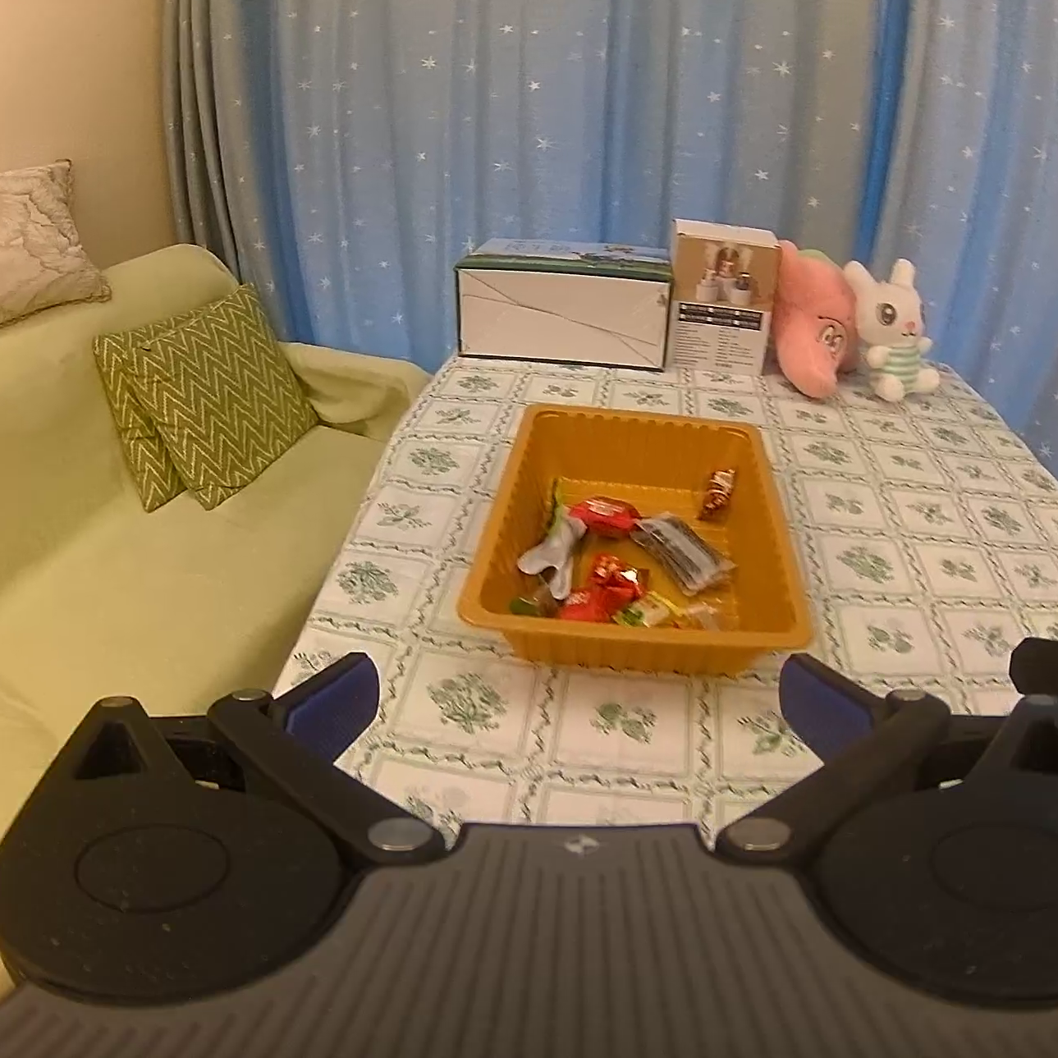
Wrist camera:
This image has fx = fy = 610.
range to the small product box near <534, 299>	29.1 inches
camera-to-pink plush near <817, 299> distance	28.9 inches
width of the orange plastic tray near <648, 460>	8.3 inches
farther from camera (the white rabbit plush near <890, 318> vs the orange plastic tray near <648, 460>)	the white rabbit plush
